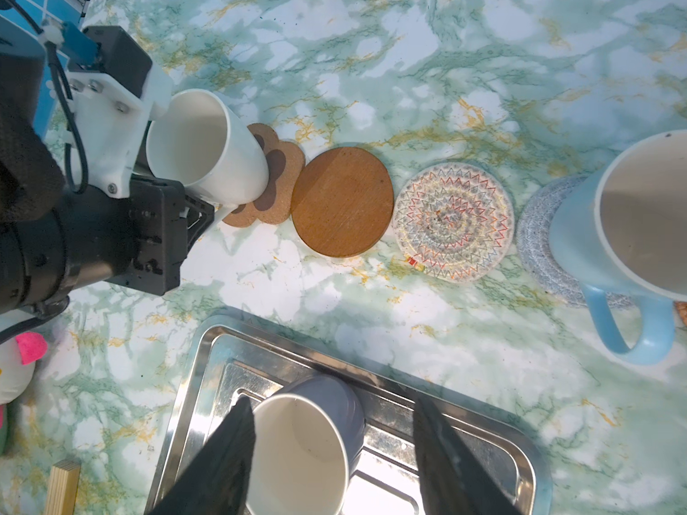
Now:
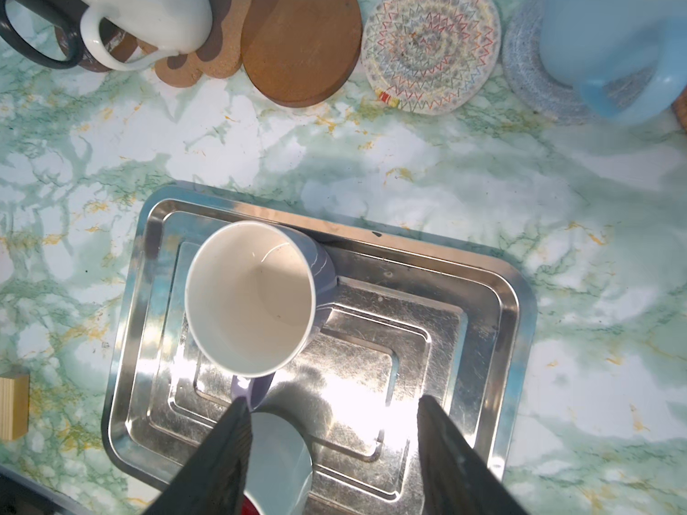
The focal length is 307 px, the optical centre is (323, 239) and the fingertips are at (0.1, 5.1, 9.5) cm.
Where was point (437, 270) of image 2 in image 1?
[457, 427]
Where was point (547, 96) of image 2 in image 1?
[557, 281]
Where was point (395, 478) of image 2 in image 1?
out of view
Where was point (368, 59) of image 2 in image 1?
[398, 227]
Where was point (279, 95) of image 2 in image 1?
[321, 249]
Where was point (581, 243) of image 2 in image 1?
[594, 421]
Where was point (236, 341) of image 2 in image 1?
[271, 478]
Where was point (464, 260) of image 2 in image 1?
[482, 425]
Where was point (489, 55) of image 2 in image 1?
[504, 239]
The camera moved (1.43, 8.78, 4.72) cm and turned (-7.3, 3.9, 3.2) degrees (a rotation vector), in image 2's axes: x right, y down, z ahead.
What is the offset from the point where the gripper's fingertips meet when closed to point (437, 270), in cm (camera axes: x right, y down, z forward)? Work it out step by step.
Same point in image 1: (457, 427)
Lens distortion: small, but non-square pixels can throw off triangulation
Estimated depth ≈ 24.1 cm
Right of the camera ≈ 8.9 cm
Down from the camera ≈ 2.2 cm
Offset = (right, down, depth) − fingertips = (8.9, 2.2, 24.1) − (0.1, 5.1, 9.5) = (8.8, -2.9, 14.6) cm
Would the fingertips close on that exact spot? no
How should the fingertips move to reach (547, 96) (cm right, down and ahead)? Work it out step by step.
Same point in image 1: (557, 281)
Lens distortion: small, but non-square pixels can throw off triangulation
Estimated depth ≈ 22.7 cm
Right of the camera ≈ 16.5 cm
Down from the camera ≈ -9.9 cm
Offset = (right, down, depth) − fingertips = (16.5, -9.9, 22.7) − (0.1, 5.1, 9.5) = (16.4, -15.0, 13.2) cm
Would the fingertips close on that exact spot? no
